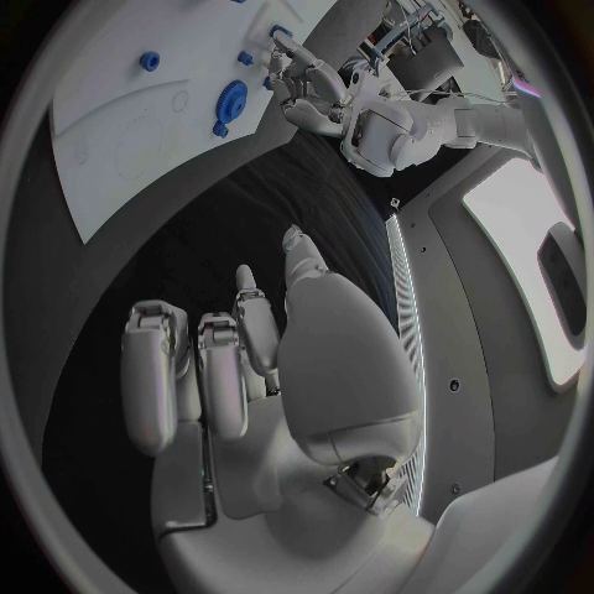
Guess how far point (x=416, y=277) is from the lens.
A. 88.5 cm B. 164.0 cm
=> B. 164.0 cm
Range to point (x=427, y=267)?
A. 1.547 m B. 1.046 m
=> A. 1.547 m
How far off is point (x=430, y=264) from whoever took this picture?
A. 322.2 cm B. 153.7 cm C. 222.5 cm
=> B. 153.7 cm
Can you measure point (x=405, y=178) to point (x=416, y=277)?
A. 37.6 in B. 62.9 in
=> B. 62.9 in
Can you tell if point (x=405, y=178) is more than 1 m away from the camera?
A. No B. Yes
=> B. Yes
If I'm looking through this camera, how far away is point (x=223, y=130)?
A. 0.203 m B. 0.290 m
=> A. 0.203 m
